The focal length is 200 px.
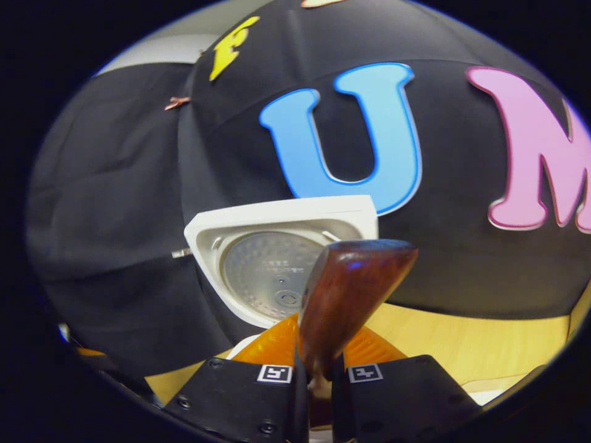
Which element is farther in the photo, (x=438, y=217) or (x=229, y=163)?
(x=229, y=163)

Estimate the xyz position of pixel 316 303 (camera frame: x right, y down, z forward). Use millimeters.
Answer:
(7, 32, 63)

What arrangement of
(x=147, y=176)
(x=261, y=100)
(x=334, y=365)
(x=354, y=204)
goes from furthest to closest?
(x=147, y=176)
(x=261, y=100)
(x=354, y=204)
(x=334, y=365)

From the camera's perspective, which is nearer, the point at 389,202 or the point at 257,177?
the point at 389,202

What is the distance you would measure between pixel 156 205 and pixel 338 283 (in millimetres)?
772

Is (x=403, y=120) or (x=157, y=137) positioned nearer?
(x=403, y=120)

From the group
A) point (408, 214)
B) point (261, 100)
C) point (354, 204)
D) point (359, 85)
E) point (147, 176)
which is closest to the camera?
point (354, 204)

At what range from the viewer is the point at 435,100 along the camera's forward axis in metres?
0.175

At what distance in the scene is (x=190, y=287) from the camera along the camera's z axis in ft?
2.337

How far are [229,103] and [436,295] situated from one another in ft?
2.467

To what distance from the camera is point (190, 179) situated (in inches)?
26.67

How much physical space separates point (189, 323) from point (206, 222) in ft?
2.822

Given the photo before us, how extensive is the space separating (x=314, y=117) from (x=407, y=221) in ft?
0.880

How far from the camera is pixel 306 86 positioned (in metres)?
0.280

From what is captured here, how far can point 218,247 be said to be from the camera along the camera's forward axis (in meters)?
0.231

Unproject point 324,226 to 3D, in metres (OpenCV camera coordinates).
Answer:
(0.028, 0.005, 0.186)

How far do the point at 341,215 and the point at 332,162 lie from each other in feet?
0.667

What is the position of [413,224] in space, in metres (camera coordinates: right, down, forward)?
(0.204, 0.004, 0.300)

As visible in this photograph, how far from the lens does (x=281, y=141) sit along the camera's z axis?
0.379 metres

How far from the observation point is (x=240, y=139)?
0.464m

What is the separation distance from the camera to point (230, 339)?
0.735m

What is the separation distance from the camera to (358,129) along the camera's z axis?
0.276 m

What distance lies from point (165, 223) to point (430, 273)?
84.2 centimetres
